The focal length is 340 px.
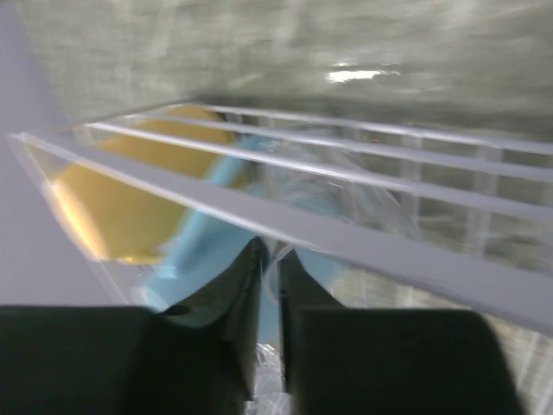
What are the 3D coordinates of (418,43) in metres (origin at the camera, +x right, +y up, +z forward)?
(0.059, 0.070, 0.146)

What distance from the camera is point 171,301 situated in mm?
153

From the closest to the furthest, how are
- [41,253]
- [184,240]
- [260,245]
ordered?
[260,245] < [184,240] < [41,253]

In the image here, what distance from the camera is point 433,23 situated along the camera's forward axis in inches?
5.46

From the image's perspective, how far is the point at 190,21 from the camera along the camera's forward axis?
0.23m

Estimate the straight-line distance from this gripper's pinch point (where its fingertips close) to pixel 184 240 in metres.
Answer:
0.04

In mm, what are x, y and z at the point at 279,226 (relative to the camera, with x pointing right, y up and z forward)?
(-1, -5, 80)

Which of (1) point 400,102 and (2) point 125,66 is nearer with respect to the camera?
(1) point 400,102

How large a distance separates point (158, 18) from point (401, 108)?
0.19 meters

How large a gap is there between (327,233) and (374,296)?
0.666 feet

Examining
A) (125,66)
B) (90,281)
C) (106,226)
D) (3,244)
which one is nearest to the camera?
(106,226)

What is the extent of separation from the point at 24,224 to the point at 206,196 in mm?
599

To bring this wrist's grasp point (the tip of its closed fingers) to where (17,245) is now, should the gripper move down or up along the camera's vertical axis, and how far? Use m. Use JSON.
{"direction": "down", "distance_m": 0.046}

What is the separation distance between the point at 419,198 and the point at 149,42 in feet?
0.78

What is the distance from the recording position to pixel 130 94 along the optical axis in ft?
1.09

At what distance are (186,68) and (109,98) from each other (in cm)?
16.4

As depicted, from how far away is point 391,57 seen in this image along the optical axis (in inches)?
6.16

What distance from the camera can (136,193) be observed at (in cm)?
19.5

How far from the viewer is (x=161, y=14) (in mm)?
243

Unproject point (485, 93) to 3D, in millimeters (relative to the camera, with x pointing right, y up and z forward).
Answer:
(84, 47, 140)

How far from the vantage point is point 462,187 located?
0.17 m

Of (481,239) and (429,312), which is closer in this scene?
(429,312)

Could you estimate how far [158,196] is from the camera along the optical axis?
7.96 inches

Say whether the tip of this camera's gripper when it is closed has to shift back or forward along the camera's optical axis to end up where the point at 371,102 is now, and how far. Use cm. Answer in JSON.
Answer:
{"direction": "forward", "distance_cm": 2.6}

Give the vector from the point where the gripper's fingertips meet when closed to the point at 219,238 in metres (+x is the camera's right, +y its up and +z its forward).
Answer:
(-0.025, 0.003, 0.016)

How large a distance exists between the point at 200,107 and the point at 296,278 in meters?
0.18
